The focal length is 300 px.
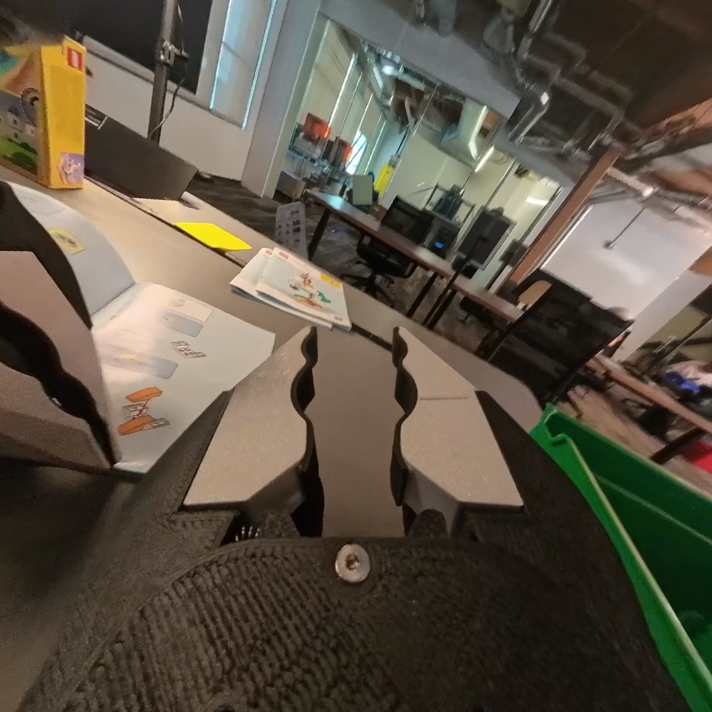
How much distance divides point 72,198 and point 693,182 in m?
6.324

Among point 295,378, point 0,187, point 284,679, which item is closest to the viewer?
point 284,679

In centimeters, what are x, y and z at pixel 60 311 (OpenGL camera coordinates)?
(-13.3, 2.0, -13.4)

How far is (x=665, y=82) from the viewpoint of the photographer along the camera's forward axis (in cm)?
307.9

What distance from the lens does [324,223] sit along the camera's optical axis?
8.242ft

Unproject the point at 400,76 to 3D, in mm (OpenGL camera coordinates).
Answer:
(737, 4653, -4968)

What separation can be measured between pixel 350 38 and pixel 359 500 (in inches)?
279.39

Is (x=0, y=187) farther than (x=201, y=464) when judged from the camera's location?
Yes

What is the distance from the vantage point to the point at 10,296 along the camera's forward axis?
0.119 metres

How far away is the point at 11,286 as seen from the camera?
0.121 meters

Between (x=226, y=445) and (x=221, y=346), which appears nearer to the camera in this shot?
(x=226, y=445)

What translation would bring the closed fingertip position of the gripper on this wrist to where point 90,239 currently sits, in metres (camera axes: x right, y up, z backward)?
(-0.204, 0.076, -0.077)

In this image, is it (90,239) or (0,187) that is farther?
(90,239)

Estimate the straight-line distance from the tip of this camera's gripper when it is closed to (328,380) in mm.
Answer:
139

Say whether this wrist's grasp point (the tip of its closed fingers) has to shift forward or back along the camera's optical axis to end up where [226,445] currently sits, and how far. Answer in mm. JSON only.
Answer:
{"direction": "back", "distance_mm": 77}

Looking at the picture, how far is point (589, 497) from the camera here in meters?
0.132

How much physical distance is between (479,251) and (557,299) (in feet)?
1.723

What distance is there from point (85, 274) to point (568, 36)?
5.159 meters

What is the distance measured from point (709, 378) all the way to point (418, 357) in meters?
4.296

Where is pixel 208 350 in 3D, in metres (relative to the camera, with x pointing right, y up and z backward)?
(-0.116, 0.004, -0.234)

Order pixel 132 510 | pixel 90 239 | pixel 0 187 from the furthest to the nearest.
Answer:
pixel 90 239 → pixel 0 187 → pixel 132 510

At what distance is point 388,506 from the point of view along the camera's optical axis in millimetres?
201

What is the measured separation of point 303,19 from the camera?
153.13 inches

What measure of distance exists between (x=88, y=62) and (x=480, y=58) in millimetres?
4147

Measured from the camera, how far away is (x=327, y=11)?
12.809 feet

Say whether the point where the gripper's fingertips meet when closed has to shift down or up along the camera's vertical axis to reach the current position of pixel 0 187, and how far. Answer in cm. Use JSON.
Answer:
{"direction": "up", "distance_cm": 5.8}

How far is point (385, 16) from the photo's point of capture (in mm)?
3787
